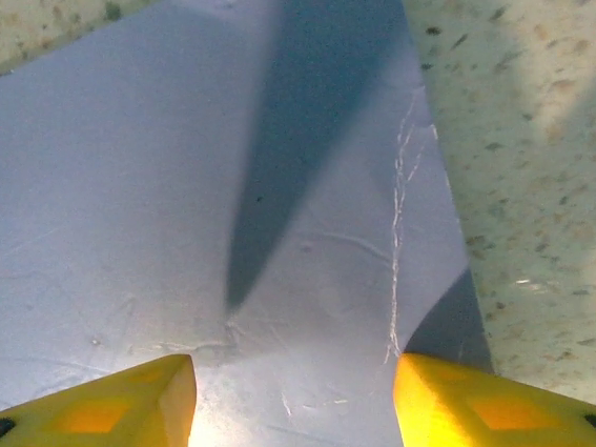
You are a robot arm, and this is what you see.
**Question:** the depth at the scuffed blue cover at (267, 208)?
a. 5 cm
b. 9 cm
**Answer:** b

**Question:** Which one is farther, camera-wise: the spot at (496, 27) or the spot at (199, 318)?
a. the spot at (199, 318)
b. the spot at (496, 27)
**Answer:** a

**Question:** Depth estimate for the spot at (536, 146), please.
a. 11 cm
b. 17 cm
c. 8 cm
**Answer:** c

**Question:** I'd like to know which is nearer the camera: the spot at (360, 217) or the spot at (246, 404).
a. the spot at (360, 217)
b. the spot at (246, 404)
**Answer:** a

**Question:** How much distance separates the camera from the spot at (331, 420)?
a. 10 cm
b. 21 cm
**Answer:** a

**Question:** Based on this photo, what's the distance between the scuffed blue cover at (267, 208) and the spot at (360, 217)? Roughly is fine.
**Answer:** 2 cm

